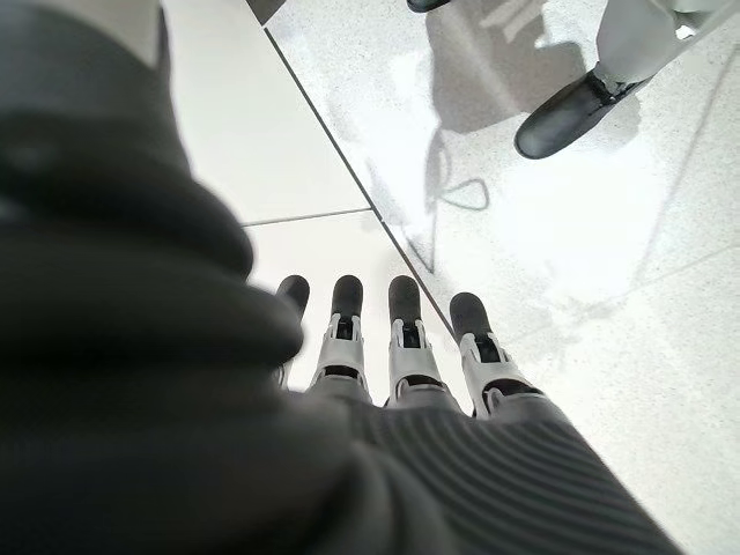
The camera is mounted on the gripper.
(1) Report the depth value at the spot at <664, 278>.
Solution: 0.471 m
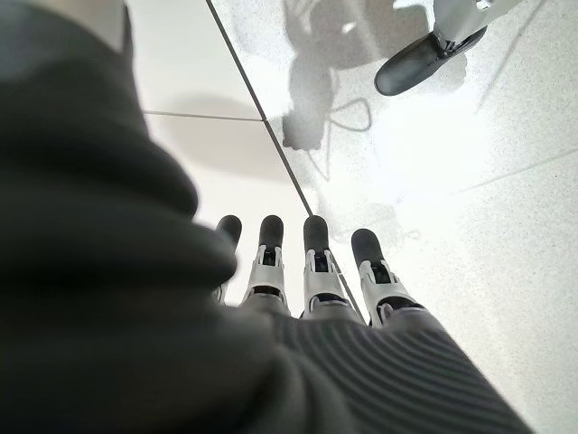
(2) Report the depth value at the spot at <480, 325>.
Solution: 0.572 m
